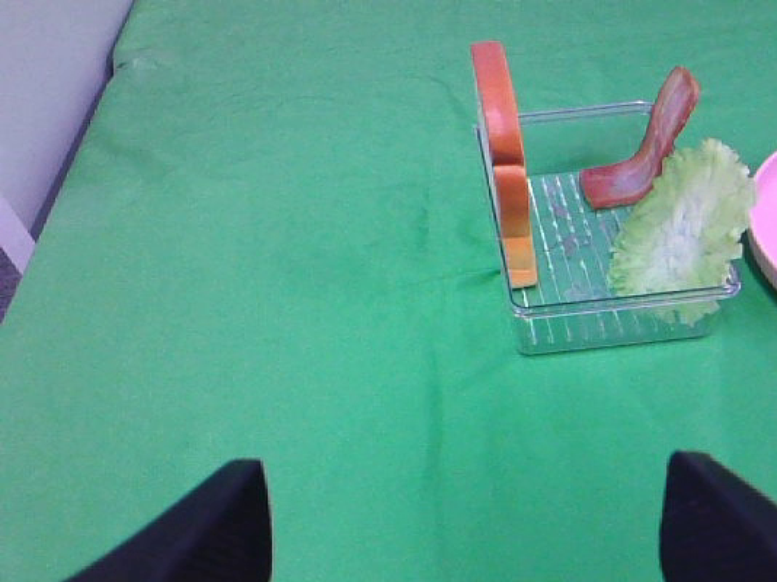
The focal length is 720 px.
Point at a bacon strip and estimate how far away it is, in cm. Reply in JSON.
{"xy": [622, 182], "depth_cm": 54.2}
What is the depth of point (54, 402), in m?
0.438
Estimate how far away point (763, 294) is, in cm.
47.1
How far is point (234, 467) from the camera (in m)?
0.112
